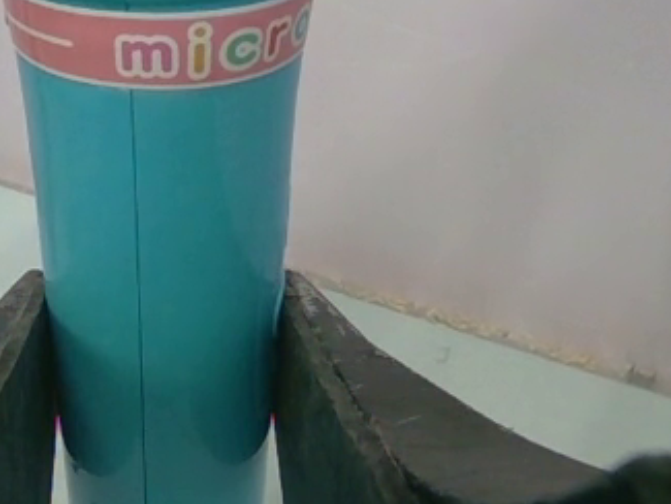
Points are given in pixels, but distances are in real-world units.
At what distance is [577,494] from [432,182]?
0.523 metres

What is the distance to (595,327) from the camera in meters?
0.561

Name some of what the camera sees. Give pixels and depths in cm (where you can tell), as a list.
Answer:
- handle [153, 228]: 10.1 cm
- pink ring [153, 42]

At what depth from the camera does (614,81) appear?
19.02 inches

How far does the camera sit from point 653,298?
535 mm

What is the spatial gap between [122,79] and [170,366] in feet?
0.132

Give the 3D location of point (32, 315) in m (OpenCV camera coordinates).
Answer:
(-0.041, 0.009, 0.115)

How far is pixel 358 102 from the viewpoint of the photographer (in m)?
0.561

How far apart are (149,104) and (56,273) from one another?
0.032m

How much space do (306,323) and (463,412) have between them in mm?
30

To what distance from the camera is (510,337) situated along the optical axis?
0.590 metres

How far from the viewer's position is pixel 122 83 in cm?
9.0

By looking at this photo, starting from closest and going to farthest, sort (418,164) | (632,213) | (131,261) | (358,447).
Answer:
(358,447) < (131,261) < (632,213) < (418,164)

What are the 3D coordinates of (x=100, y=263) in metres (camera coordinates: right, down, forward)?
(-0.028, 0.001, 0.104)

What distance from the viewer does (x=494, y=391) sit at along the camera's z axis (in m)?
0.524

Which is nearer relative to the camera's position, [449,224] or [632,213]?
[632,213]

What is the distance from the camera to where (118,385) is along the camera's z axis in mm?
115

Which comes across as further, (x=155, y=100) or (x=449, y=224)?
(x=449, y=224)
